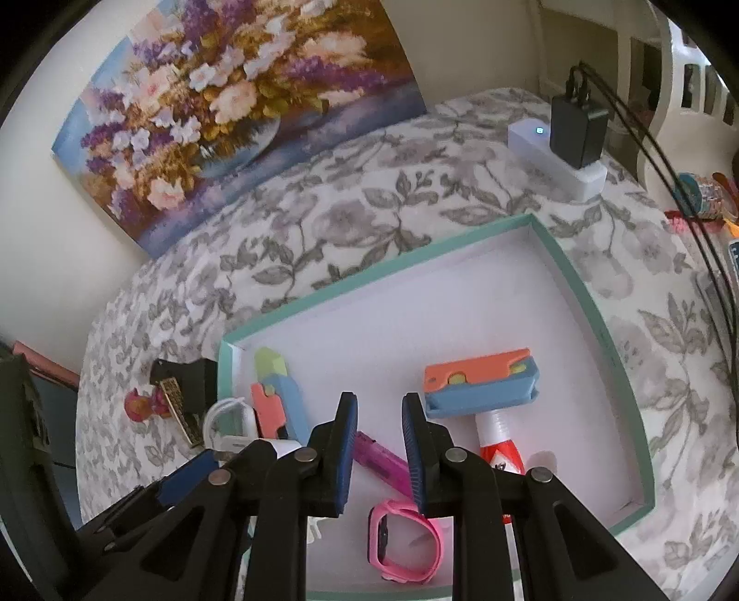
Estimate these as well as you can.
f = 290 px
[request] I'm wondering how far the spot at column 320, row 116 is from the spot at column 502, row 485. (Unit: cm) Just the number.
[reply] 43.2
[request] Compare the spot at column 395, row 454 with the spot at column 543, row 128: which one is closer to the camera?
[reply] spot at column 395, row 454
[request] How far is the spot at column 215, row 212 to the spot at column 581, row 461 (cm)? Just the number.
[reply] 56.7
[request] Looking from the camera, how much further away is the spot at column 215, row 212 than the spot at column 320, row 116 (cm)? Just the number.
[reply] 9.5
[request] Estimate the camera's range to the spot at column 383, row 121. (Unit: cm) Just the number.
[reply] 32.8
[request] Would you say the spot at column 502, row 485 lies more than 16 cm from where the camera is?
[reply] No
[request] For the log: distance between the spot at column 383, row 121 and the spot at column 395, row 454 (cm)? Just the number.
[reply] 40.5
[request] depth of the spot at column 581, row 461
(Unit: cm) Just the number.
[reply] 13.1
